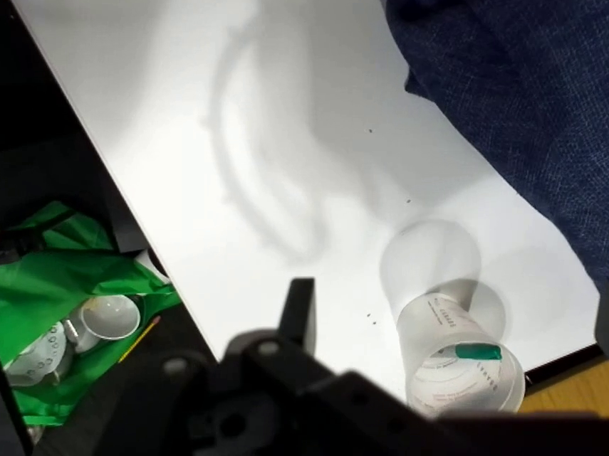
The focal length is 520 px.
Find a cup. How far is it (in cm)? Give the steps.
Pixel: (104, 319)
Opposite edges: (93, 297), (108, 339)
Span in the image = sqrt((108 - 93)^2 + (339 - 297)^2) = 45 px
True span: about 10.4 cm
Depth = focal length * true span / span in the image = 520 * 10.4 / 45 = 120.2 cm
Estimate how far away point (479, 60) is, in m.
0.401
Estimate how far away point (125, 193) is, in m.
0.429
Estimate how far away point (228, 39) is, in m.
0.408
